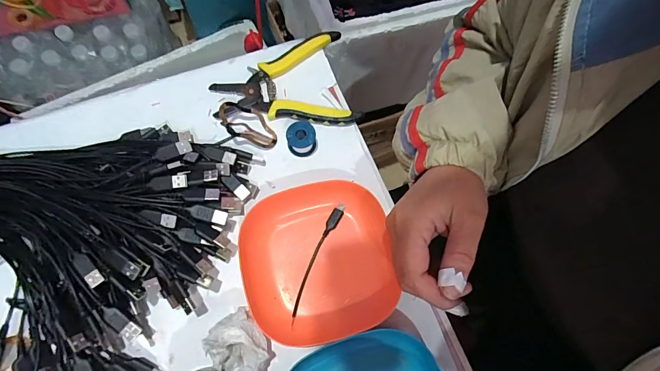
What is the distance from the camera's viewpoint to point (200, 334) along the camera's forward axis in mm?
335

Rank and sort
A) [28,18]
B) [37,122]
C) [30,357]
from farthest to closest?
[28,18]
[37,122]
[30,357]

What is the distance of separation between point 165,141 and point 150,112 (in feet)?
0.159

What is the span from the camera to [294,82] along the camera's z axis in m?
0.423

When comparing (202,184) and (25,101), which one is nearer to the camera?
(202,184)

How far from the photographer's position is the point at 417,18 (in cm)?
49.0

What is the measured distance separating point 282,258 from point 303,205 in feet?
0.181

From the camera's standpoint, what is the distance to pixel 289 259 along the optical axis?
0.357 m

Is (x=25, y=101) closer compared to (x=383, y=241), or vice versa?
(x=383, y=241)

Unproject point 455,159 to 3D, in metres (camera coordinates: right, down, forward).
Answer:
(0.101, -0.021, 0.295)

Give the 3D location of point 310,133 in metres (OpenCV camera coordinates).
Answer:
(-0.020, -0.054, 0.378)

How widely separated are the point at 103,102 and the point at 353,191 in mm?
291

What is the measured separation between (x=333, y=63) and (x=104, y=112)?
11.32 inches

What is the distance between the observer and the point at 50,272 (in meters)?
0.314

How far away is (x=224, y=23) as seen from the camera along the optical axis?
78.9 centimetres

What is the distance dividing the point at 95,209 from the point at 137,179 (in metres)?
0.046

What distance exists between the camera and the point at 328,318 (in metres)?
0.335

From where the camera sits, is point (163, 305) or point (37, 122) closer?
point (163, 305)

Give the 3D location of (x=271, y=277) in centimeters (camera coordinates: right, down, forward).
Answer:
(-5.6, 8.7, 35.0)

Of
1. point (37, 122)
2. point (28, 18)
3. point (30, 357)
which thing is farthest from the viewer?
point (28, 18)

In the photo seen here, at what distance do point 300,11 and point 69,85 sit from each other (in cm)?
57.3

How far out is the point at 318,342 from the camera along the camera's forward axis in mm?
311

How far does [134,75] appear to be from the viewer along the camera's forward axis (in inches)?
29.48
